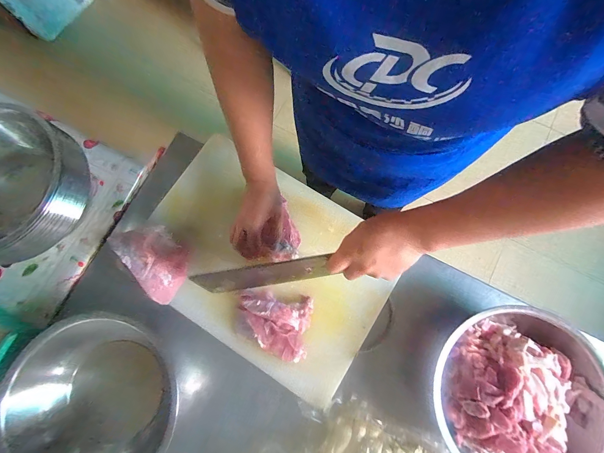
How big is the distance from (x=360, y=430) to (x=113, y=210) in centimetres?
58.1

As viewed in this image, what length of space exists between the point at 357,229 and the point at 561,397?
39.4 cm

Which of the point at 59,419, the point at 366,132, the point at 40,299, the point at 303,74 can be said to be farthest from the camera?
the point at 40,299

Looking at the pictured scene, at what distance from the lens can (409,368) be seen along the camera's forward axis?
50.8cm

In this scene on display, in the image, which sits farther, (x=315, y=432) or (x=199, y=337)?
(x=199, y=337)

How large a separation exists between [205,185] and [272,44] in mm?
355

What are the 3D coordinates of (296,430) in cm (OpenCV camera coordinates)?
(-0.9, 32.6, 45.7)

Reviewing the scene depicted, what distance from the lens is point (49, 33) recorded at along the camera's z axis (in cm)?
146.3

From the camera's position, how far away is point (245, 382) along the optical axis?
0.498m

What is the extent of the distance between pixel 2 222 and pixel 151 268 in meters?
0.241

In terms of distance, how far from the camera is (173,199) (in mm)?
537

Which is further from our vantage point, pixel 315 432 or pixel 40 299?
pixel 40 299

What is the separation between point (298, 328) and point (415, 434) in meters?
0.247

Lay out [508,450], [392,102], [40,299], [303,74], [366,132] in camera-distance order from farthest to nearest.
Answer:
[40,299], [508,450], [366,132], [303,74], [392,102]

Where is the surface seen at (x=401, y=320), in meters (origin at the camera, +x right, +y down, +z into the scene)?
(0.183, 0.173, 0.526)

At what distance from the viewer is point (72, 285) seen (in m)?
0.527

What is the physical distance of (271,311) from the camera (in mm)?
464

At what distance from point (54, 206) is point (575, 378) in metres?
0.832

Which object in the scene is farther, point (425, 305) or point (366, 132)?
point (425, 305)

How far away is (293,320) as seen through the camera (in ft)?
1.556

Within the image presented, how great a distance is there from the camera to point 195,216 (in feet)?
1.756

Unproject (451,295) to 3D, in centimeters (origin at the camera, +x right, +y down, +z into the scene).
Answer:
(27.8, 12.8, 53.3)

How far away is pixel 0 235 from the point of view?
1.428ft
